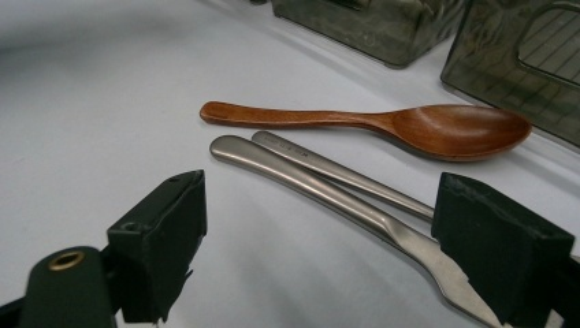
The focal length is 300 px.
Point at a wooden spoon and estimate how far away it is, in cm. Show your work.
Pixel: (383, 123)
Edges: (199, 116), (524, 137)
Span in pixels = √((524 - 199)² + (137 - 116)²) = 326 px
Actual span ≈ 17.9 cm
Depth = focal length · actual span / span in pixels = 300 · 17.9 / 326 = 16.5 cm
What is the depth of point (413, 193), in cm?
14.7
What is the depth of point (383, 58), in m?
0.215
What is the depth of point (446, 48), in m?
0.226
